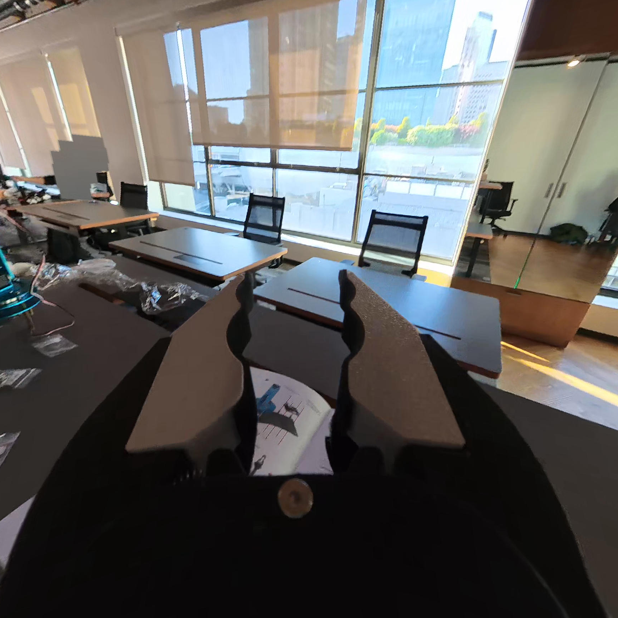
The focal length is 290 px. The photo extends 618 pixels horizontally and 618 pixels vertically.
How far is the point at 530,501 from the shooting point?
0.184ft

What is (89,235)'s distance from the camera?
250.1 cm

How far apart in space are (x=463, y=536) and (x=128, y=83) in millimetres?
5873

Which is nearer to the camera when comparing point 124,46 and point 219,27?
point 219,27

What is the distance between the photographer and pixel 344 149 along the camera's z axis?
3.02 meters

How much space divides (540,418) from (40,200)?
15.799ft

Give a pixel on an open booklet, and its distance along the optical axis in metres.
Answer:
(287, 411), 0.359 metres

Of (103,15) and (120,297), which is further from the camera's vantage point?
(103,15)

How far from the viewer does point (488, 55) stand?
237.8 cm

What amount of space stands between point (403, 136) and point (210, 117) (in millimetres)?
2625

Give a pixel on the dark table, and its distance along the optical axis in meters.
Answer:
[99,330], 0.518 meters

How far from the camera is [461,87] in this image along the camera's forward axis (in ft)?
8.35

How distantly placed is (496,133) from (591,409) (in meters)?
1.95

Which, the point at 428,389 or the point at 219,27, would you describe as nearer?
the point at 428,389

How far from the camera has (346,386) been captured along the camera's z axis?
0.252 ft

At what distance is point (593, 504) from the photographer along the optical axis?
0.31 metres

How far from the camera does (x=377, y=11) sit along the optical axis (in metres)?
2.57

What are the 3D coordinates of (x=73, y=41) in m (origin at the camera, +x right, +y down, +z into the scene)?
(-3.613, -4.126, 4.134)

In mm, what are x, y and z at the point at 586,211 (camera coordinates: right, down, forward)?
(1913, -680, 2020)
